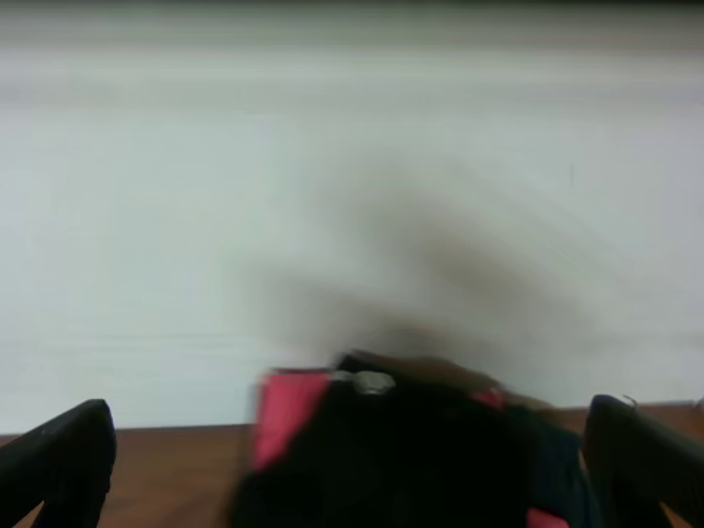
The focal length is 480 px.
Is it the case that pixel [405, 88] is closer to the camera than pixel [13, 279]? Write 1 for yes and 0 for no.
1
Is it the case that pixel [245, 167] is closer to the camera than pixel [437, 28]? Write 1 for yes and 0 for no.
0
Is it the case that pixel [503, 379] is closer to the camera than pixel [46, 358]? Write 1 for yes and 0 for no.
0
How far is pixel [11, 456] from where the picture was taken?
0.070 m
